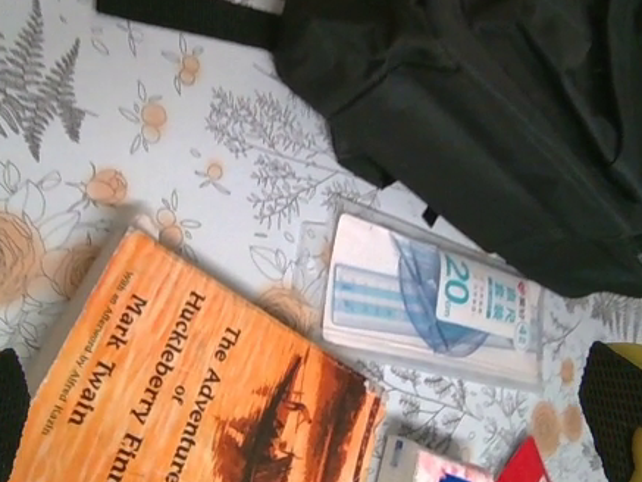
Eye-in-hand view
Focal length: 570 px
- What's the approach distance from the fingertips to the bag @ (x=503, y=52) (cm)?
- 22.0 centimetres
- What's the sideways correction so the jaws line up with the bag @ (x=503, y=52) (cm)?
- 10.6 centimetres right
